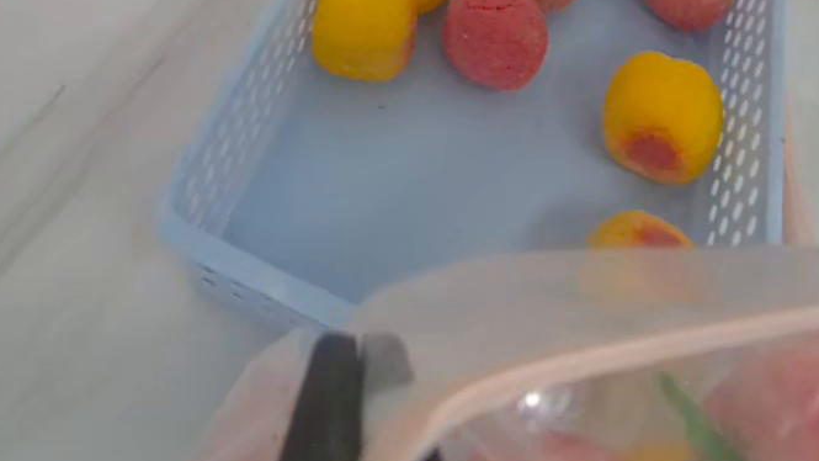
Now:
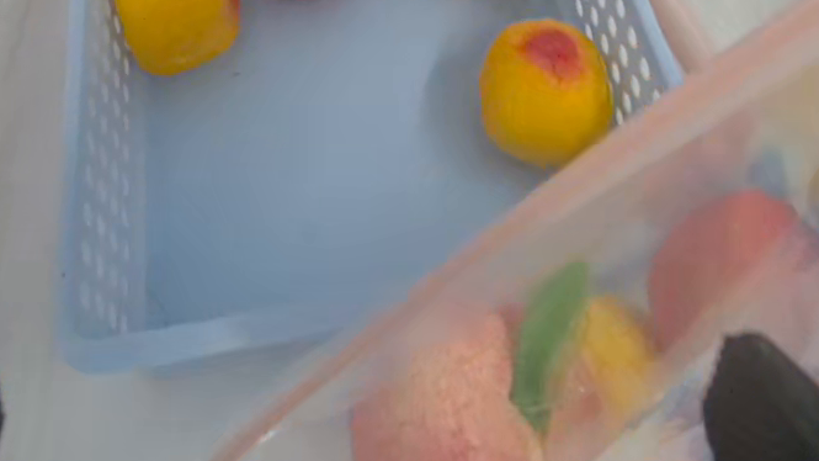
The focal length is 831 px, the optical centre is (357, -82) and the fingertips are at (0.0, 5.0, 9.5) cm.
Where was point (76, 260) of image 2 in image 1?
[198, 157]
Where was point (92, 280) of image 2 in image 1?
[200, 181]
